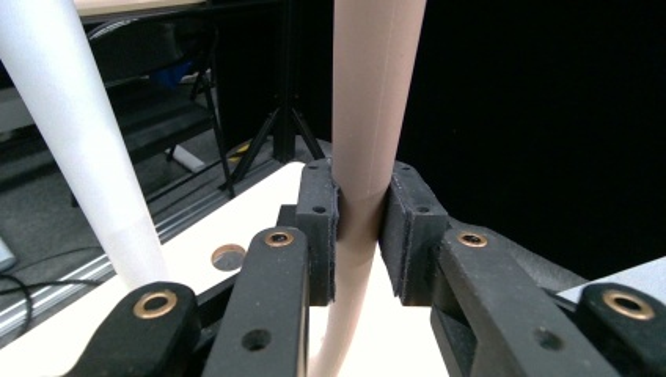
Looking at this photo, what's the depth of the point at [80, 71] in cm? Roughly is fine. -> 9 cm
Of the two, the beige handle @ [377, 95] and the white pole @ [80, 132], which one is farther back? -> the white pole
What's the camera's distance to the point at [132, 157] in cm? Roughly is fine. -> 102 cm
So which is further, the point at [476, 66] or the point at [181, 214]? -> the point at [181, 214]
